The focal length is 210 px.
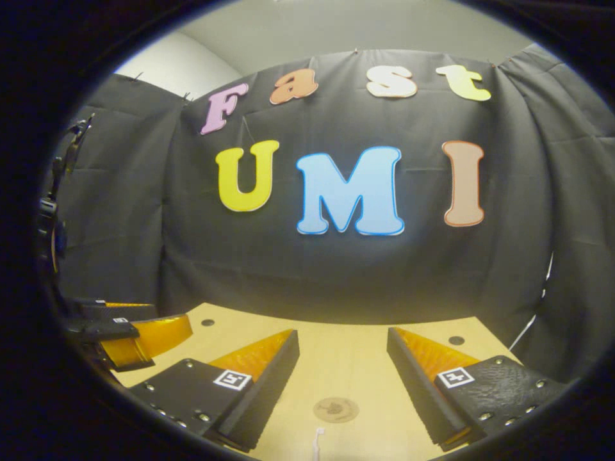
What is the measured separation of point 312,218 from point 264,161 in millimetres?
304

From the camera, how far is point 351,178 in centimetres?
58.9

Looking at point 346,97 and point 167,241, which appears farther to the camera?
point 167,241

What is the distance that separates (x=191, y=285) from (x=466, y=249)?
3.810ft

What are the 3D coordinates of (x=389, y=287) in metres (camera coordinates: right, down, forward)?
(0.247, 0.196, 0.588)

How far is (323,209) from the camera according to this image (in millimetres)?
631

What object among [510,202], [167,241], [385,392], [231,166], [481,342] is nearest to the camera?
[385,392]

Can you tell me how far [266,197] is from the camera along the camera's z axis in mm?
710

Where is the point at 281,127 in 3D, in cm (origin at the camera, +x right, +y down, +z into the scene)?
(-10.8, -42.9, 68.7)

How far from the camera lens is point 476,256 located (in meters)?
0.489

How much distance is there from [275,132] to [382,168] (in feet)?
1.368

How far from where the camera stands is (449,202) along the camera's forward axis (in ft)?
1.636

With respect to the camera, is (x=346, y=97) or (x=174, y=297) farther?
(x=174, y=297)

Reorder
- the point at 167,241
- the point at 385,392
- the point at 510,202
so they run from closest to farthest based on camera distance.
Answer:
the point at 385,392, the point at 510,202, the point at 167,241

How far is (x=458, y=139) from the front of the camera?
46.7 cm

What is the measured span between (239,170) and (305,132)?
294mm

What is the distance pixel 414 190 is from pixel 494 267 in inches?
15.40

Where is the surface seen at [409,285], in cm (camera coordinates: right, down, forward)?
(30.9, 18.8, 56.8)

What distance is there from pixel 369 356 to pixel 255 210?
631 millimetres

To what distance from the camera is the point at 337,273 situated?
63.7cm

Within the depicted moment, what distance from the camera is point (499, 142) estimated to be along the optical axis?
1.340 ft

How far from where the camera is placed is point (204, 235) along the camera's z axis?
83.2 cm
